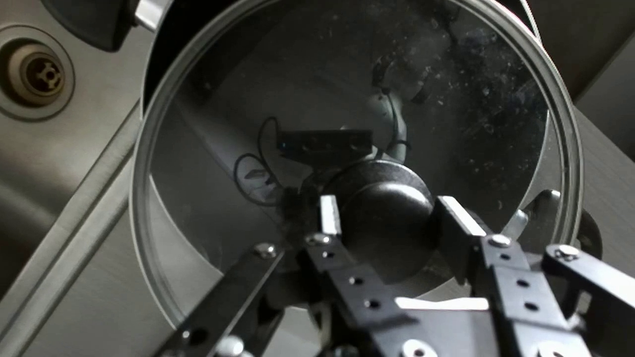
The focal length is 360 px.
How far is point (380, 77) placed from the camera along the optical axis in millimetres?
205

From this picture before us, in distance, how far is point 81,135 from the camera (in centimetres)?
48.3

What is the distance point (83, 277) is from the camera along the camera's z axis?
32.8cm

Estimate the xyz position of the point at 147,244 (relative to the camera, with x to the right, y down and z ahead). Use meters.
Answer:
(-0.099, 0.038, 0.211)

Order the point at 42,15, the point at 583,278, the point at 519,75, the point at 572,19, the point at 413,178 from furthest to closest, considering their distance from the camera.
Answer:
the point at 572,19, the point at 42,15, the point at 519,75, the point at 413,178, the point at 583,278

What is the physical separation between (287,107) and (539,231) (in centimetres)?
17.2

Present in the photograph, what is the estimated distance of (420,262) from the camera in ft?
0.54

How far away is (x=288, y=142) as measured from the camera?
0.21 meters

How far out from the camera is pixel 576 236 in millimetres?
242

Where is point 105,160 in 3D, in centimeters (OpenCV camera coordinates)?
(-18.2, -1.6, 31.1)

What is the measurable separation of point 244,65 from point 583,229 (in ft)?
0.78

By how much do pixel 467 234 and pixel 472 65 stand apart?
0.381ft

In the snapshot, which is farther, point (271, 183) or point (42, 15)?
point (42, 15)

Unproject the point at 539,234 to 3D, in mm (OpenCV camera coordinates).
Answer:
(137, 34, 226)

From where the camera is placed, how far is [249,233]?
21.5 centimetres

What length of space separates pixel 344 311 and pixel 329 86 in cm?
14.1

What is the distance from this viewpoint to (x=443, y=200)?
0.16 meters

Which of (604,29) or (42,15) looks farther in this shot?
(604,29)

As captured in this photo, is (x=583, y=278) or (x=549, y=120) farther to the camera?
(x=549, y=120)

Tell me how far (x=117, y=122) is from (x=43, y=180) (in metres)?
0.13

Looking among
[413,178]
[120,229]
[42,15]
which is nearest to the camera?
[413,178]

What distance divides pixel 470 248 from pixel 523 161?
0.379 feet

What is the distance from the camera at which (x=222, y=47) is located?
195mm
